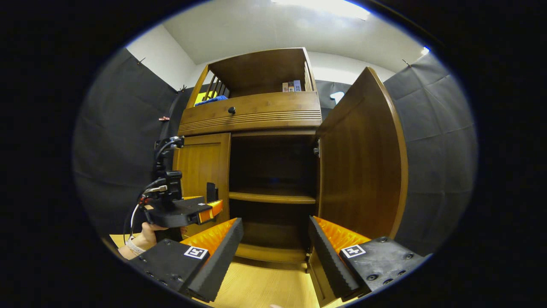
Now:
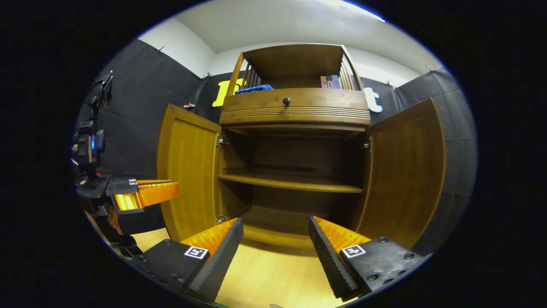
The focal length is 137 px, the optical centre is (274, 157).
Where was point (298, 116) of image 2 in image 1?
[243, 125]
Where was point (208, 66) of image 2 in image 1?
[187, 78]
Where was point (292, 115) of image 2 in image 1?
[237, 124]
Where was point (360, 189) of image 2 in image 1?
[314, 199]
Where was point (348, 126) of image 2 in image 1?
[296, 130]
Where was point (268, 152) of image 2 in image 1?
[233, 163]
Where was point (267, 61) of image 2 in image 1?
[233, 71]
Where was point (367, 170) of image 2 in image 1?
[318, 177]
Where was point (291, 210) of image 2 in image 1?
[260, 221]
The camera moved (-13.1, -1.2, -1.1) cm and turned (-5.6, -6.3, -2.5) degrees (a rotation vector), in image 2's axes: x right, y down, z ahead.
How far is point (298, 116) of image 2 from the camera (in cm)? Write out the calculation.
Match in image 1: (243, 125)
Lens distortion: too large to triangulate
Estimated depth ≈ 43.2 cm
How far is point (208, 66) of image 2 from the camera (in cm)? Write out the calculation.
Match in image 1: (187, 78)
Lens distortion: too large to triangulate
Estimated depth ≈ 133.6 cm
